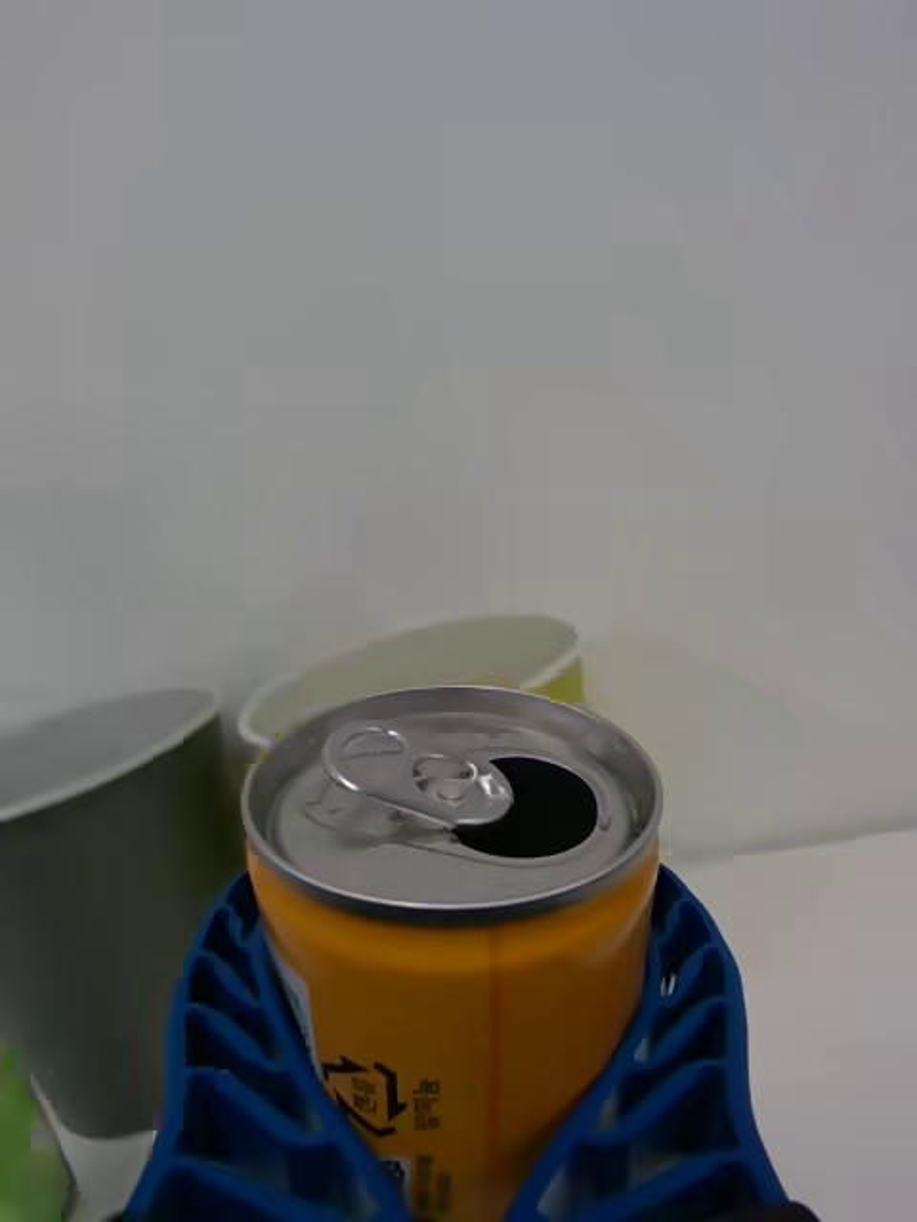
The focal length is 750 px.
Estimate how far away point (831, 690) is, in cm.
52.9
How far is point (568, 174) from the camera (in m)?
0.453
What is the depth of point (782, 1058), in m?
0.401
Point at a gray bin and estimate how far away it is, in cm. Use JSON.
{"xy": [98, 898], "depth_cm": 40.3}
